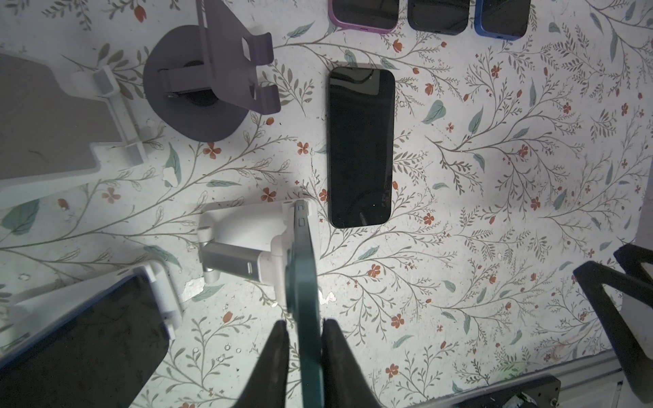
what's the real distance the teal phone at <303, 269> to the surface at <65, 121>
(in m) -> 0.173
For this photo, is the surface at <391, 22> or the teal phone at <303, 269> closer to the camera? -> teal phone at <303, 269>
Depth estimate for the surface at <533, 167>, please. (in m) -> 0.308
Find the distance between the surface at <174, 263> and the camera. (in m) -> 0.207
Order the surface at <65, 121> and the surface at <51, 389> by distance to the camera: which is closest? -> surface at <51, 389>
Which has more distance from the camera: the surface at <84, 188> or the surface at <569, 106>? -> surface at <569, 106>
